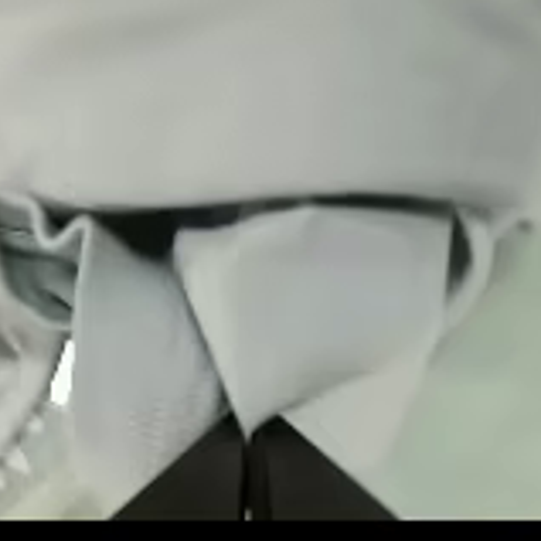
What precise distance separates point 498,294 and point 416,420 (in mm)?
51

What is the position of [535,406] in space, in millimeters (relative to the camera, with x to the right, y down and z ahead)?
(75, 39, 224)

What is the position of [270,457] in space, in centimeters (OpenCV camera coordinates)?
(0.0, 3.9, 16.1)

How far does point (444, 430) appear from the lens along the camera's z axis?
0.786 feet

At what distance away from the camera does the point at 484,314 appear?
21.8cm

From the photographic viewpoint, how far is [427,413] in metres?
0.239

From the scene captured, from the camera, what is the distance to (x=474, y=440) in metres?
0.237

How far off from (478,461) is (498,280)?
6.2cm

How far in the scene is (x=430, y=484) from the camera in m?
0.250

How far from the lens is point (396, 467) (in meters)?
0.251

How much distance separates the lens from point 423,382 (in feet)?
0.772

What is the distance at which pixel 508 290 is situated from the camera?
0.212 metres

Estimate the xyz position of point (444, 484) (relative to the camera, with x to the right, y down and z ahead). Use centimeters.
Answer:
(5.5, 6.8, 24.8)

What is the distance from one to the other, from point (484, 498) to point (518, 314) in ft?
0.216

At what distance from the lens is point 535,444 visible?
23.0cm
